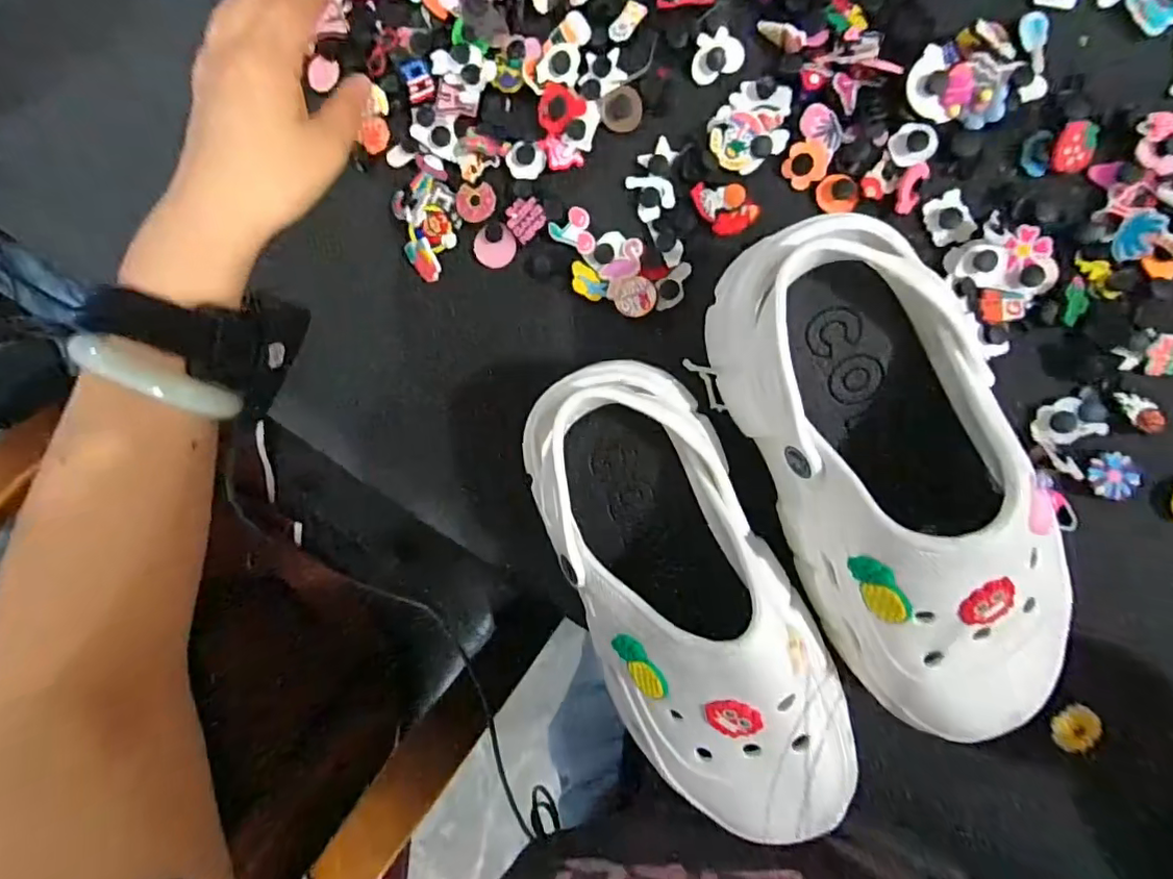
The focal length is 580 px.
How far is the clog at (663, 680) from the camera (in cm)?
28.8
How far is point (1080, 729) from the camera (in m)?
0.308
